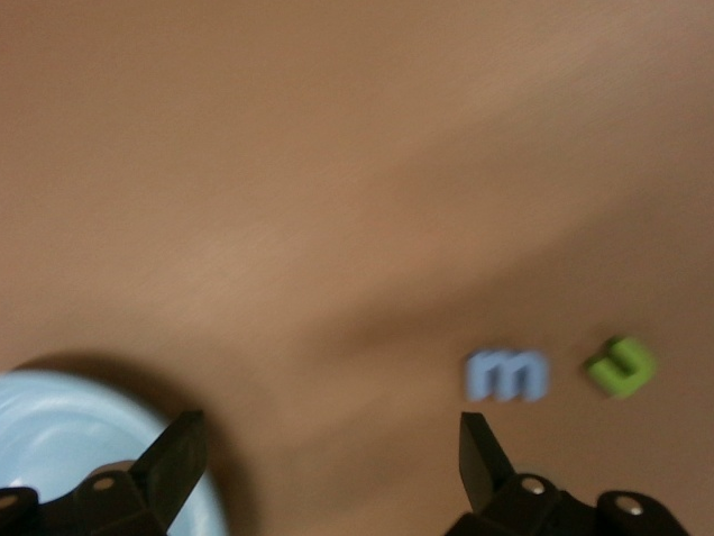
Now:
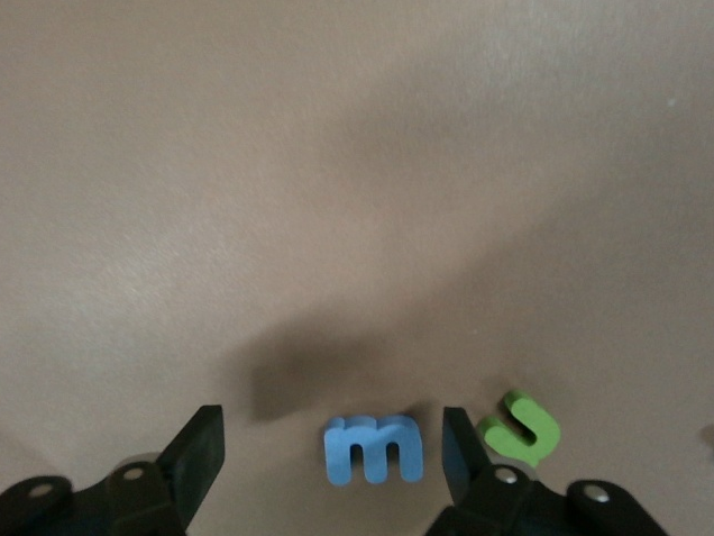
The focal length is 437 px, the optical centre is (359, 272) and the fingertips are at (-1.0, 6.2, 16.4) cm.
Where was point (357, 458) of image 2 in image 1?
[491, 380]
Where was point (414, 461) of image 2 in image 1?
[539, 384]
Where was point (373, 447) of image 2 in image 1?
[504, 373]
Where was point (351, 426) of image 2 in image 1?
[488, 356]
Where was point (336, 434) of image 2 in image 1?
[476, 361]
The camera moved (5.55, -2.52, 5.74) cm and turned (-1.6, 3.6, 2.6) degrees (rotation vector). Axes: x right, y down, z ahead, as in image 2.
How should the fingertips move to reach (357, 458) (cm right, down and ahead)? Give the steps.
In image 1: (491, 380)
Lens distortion: small
Without the rotation = (491, 380) rotated by (1.6, -3.6, -2.6) degrees = (465, 360)
Parallax in x = 465 - 357 = 108 px
Pixels from centre = 465 - 359 = 106 px
Depth = (focal length × move right - pixels from centre × move ahead) / parallax = (437 × 5.55 - 106 × 5.74) / 108 = (2425.35 - 608.44) / 108 = 1816.91 / 108 = 16.8 cm
Right of the camera = (x - centre x) × depth / focal length = (357 - 359) × 16.8 / 437 = -0.1 cm
Down from the camera = (y - centre y) × depth / focal length = (458 - 272) × 16.8 / 437 = 7.2 cm
Offset = (right, down, depth) - fingertips = (-0.1, 7.2, 16.8) - (-1.0, 6.2, 16.4) = (0.9, 1.0, 0.4) cm
Would closing now pinch that exact spot? maybe
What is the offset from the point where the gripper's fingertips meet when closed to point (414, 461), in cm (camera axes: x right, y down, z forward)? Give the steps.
In image 1: (539, 384)
Lens distortion: small
Without the rotation = (539, 384) rotated by (1.6, -3.6, -2.6) degrees = (511, 361)
Parallax in y = 361 - 461 = -100 px
Pixels from centre = 361 - 272 = 89 px
Depth = (focal length × move down - pixels from centre × move ahead) / parallax = (437 × (-2.52) - 89 × 5.74) / (-100) = (-1101.24 - 510.86) / (-100) = -1612.1 / (-100) = 16.1 cm
Right of the camera = (x - centre x) × depth / focal length = (414 - 359) × 16.1 / 437 = 2.0 cm
Down from the camera = (y - centre y) × depth / focal length = (461 - 272) × 16.1 / 437 = 7.0 cm
Offset = (right, down, depth) - fingertips = (2.0, 7.0, 16.1) - (-1.0, 6.2, 16.4) = (3.0, 0.8, -0.3) cm
Would closing now pinch that exact spot? maybe
